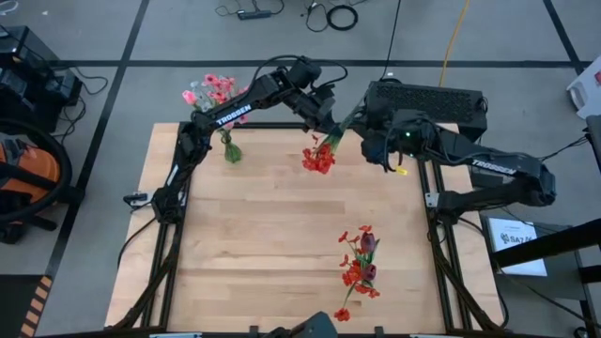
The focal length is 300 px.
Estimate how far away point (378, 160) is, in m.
0.75
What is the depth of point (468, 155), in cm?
65.1
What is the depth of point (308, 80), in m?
0.76
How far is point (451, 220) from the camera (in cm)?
91.9
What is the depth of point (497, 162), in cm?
64.6
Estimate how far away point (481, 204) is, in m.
0.82
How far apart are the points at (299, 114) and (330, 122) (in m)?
0.09
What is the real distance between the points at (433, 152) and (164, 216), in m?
0.78
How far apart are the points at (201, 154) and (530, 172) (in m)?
0.75
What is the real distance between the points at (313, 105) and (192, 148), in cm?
33.0
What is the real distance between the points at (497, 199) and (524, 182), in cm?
12.0
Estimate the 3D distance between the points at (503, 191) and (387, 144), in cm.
33.0
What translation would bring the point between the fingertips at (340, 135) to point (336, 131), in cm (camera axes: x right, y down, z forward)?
-1.2, -0.9, -1.2
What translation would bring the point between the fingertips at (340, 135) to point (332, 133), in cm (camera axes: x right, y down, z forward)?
-2.2, -0.4, -1.2
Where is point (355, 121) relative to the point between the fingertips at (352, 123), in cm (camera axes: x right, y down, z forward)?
0.3, -0.1, -2.7
